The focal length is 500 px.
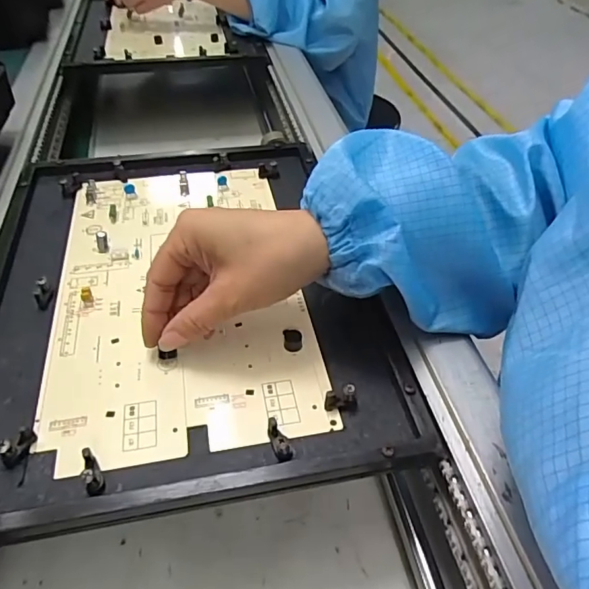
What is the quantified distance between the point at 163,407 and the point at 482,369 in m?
0.20

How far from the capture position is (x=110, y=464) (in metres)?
0.27

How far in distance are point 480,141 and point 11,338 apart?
33.7 centimetres

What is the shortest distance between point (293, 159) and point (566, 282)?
1.096 feet

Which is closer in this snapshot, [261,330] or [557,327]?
[557,327]

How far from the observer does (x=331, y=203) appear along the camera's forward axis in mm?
271

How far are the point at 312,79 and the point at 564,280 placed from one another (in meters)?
0.59

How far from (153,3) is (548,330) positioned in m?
0.73

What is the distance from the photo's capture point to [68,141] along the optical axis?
662 millimetres

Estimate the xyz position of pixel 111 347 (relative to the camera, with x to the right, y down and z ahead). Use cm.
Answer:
(-12.0, 3.5, 32.4)

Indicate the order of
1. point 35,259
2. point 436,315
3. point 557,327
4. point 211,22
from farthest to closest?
point 211,22, point 35,259, point 436,315, point 557,327

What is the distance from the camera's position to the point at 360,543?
1.127 ft

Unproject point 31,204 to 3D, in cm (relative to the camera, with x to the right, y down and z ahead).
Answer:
(-22.3, -7.6, 42.0)

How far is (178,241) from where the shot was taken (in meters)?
0.28

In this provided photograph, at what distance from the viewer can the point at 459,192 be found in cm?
28.4

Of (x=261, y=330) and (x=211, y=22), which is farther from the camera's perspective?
(x=211, y=22)

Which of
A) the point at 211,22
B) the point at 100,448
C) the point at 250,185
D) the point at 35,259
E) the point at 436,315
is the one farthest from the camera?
the point at 211,22

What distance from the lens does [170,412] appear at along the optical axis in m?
0.29

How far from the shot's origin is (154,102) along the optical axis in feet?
2.60

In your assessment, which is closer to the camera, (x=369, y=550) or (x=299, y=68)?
(x=369, y=550)

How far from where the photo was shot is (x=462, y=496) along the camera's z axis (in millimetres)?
268

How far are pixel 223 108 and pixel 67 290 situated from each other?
0.54 m

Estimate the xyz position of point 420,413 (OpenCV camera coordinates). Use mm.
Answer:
(72, 69, 286)
